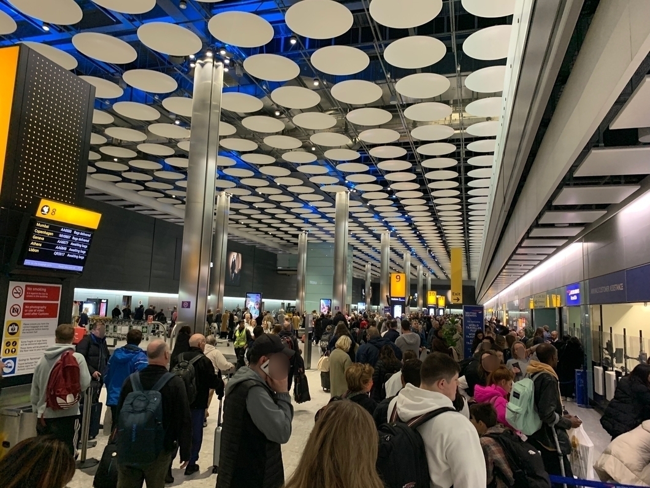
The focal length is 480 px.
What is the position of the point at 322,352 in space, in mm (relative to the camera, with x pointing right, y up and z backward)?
(-74, -3757, -16656)

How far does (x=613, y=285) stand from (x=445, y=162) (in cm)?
792

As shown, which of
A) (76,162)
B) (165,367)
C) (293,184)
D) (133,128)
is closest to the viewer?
(165,367)

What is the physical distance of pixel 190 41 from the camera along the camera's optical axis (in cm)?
920

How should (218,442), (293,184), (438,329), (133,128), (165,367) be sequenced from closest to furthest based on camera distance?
1. (165,367)
2. (218,442)
3. (438,329)
4. (133,128)
5. (293,184)

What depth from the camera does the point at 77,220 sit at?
5684mm

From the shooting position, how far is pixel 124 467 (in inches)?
133

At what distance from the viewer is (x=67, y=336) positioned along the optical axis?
15.0ft

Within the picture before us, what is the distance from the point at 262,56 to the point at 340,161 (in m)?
8.96

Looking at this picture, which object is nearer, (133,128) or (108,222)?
(133,128)

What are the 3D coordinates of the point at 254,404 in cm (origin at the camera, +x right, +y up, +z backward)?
(-38, -87, -260)

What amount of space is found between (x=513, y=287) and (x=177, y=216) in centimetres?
2266

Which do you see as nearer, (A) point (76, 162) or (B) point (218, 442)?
(B) point (218, 442)

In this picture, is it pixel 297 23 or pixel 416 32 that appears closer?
pixel 297 23

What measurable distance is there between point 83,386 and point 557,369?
409 inches

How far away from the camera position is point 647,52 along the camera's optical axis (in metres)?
3.16

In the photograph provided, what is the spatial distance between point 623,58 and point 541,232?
26.7 feet

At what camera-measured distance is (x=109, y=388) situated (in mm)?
5605

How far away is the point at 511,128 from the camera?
7.84 meters

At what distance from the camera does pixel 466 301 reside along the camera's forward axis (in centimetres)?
7819

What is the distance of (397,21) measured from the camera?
8133mm

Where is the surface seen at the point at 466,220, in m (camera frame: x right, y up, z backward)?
(8.32, 1.36, -28.19)

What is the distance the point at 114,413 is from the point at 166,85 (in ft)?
29.2
